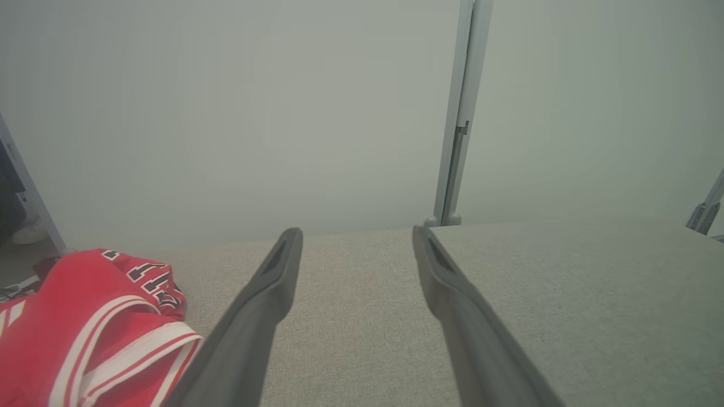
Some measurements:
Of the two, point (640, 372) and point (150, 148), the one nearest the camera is point (640, 372).
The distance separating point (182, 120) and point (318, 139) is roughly twenty-nine centimetres.
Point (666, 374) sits twenty-three centimetres from the camera.
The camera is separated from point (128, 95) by fifty-four centimetres.
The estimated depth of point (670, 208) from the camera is ninety centimetres.
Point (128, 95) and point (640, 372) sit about eighty-eight centimetres from each other.
